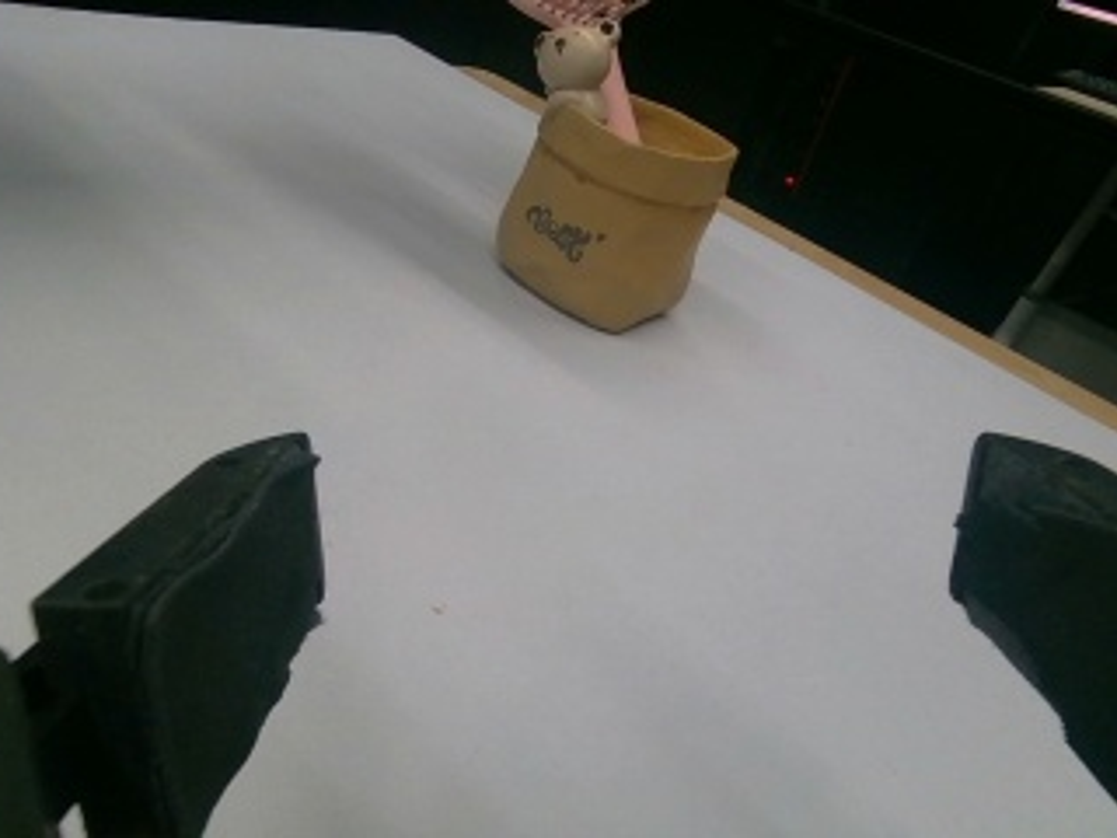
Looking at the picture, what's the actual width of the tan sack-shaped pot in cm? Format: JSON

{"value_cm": 7.4}

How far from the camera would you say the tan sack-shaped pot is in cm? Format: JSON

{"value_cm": 28.5}

